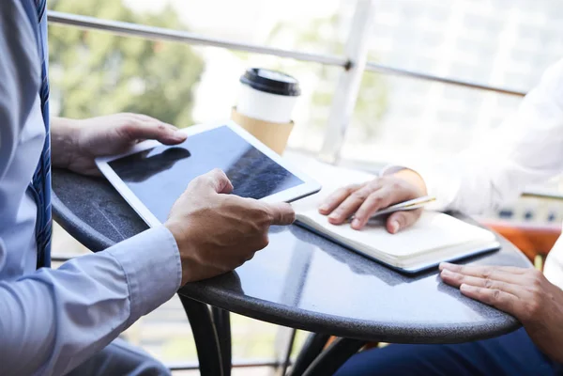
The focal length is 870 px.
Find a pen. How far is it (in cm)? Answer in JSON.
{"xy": [403, 206], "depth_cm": 107.6}
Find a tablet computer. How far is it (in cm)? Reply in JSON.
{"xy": [195, 159], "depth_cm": 105.3}
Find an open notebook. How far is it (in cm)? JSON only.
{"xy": [398, 245], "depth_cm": 100.6}
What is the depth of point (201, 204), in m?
0.895
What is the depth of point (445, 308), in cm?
93.1
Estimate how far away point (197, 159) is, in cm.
105.2
